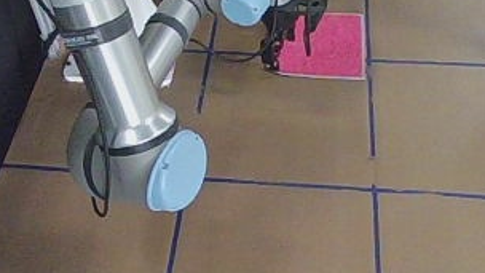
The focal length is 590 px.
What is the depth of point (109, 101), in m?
0.754
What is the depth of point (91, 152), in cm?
84.6
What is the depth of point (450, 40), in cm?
151.4
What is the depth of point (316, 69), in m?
1.447
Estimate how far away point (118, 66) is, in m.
0.742
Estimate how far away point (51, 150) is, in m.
1.291
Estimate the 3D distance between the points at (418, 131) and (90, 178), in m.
0.781
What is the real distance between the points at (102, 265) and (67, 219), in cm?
13.8
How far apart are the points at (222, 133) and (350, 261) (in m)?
0.417
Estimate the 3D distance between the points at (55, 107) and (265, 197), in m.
0.549
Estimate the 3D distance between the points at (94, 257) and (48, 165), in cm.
26.5
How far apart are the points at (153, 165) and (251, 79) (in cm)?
69.9
